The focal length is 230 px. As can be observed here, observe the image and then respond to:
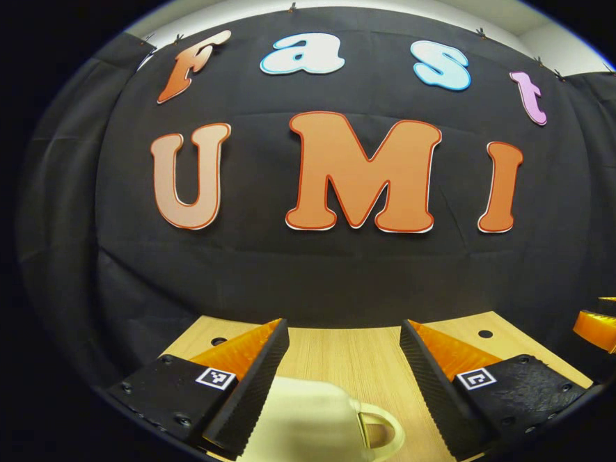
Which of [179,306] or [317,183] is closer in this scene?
[317,183]

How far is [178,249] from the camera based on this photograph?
57.4 centimetres

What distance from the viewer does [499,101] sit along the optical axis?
0.39m

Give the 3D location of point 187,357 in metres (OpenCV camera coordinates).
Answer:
(-0.388, 0.427, 0.499)

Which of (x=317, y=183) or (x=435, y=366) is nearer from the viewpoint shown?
(x=435, y=366)

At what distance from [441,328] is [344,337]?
1.073 feet

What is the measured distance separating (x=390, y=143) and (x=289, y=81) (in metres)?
0.32

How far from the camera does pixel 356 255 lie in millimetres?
527

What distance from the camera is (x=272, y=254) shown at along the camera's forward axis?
0.55 meters

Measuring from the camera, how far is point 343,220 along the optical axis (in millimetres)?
519

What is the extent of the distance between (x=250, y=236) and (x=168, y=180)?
312mm

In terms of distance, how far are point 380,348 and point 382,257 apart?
0.32 m

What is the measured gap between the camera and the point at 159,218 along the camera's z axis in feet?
1.87

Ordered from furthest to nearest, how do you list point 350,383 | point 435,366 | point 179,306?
point 179,306 → point 350,383 → point 435,366

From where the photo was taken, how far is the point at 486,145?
430mm

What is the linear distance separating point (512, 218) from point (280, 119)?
735 mm

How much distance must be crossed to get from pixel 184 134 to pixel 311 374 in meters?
0.80

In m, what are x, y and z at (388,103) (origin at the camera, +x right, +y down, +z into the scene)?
(0.187, -0.366, 0.445)

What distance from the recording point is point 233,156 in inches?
19.94

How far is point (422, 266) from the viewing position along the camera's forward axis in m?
0.52

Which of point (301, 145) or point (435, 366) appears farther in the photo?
point (301, 145)

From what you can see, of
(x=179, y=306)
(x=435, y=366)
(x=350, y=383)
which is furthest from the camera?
(x=179, y=306)

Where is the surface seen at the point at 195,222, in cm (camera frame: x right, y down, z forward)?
(-30.7, -2.3, 54.8)
